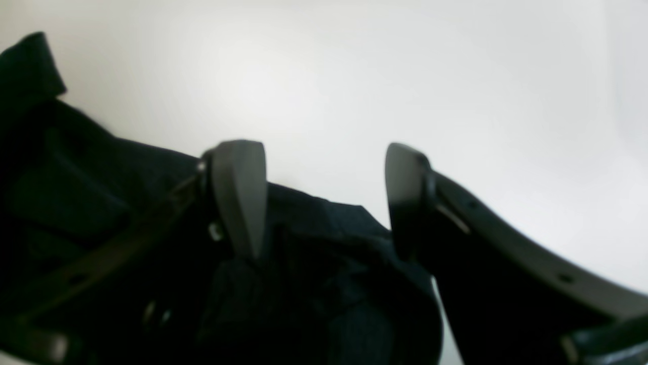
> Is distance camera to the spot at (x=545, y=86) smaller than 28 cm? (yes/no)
Yes.
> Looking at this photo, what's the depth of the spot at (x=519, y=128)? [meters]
Roughly 0.178 m from the viewpoint.
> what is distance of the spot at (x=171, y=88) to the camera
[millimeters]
About 196 mm from the camera.
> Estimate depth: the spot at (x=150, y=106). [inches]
Depth: 7.6 in.
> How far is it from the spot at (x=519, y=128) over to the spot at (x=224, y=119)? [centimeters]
It's about 19.3 cm.
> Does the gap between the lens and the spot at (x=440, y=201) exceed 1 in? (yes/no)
Yes.
